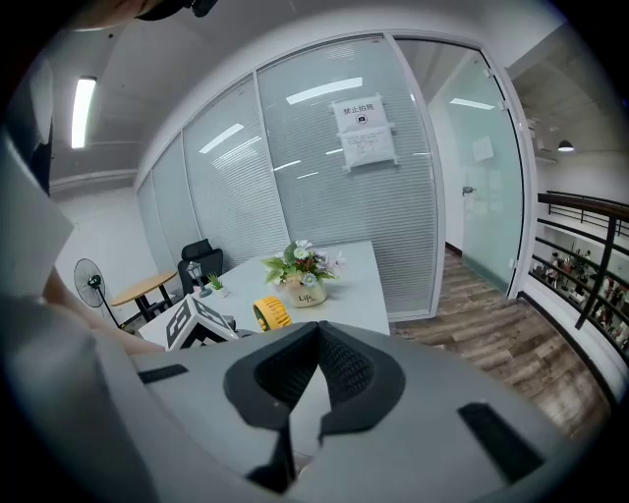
Which is at less depth: the spot at pixel 195,193 or the spot at pixel 267,301?
The spot at pixel 267,301

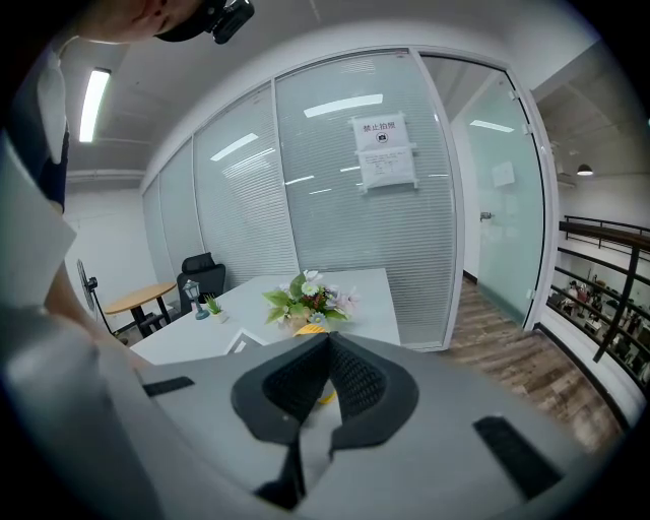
Which is at less depth: the spot at pixel 469,218 or the spot at pixel 262,297?
The spot at pixel 262,297

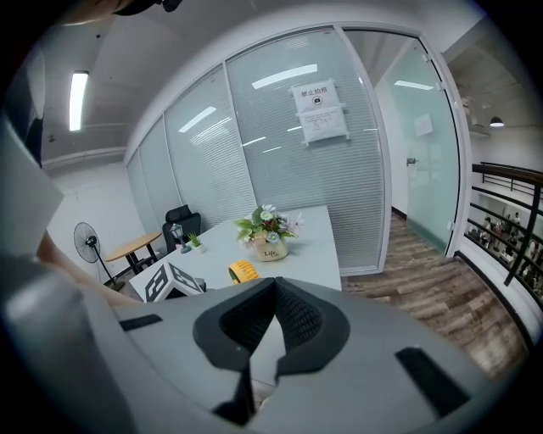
Which is at less depth: the spot at pixel 316,258 or the spot at pixel 229,178?
The spot at pixel 316,258

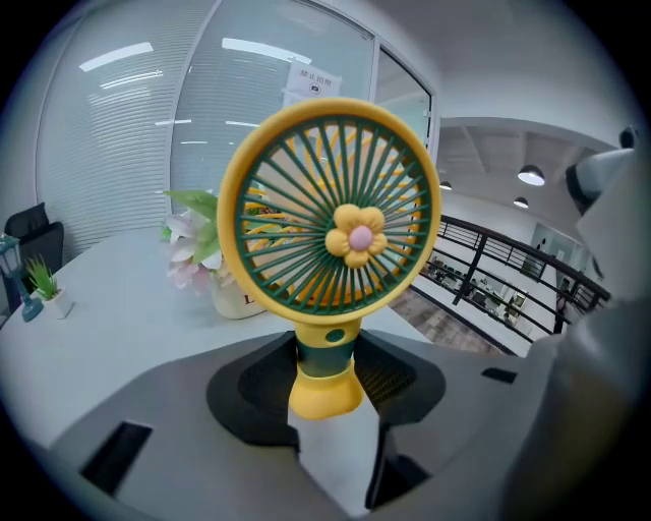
Which is at less depth: the spot at pixel 226,295 or the spot at pixel 312,292?
The spot at pixel 312,292

